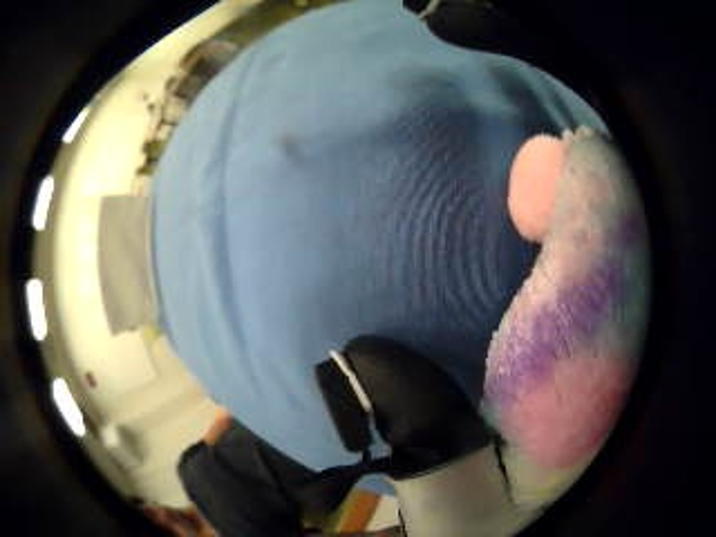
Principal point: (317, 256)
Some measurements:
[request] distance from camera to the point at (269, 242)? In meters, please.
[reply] 0.088 m
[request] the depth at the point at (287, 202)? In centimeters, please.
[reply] 7.9 cm
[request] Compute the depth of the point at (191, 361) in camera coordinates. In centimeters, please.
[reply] 21.0 cm
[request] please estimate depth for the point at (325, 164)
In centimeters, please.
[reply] 6.6 cm
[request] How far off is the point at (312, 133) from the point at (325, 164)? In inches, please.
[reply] 0.8 in
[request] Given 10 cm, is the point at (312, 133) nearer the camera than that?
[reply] Yes
